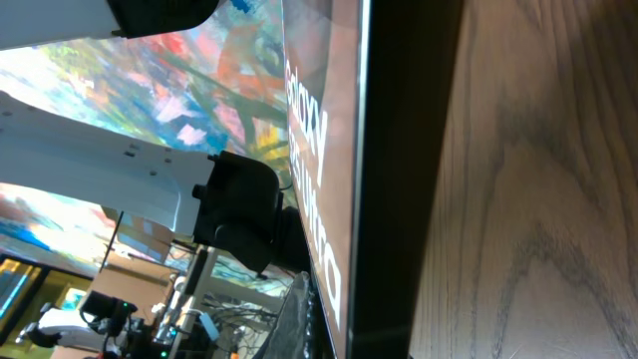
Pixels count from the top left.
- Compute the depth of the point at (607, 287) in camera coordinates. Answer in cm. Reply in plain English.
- The distance between the lens and the point at (607, 287) is 14.5 centimetres.
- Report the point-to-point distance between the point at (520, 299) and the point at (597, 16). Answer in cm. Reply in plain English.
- Measured in 3D, the distance from the point at (520, 299) to the point at (597, 16) is 18.3 centimetres.
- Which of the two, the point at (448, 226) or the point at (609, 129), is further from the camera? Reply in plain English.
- Between the point at (448, 226) and the point at (609, 129), the more distant from the lens is the point at (448, 226).
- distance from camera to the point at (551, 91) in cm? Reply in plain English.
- In this image, the depth of the point at (551, 91) is roughly 21.1 centimetres.
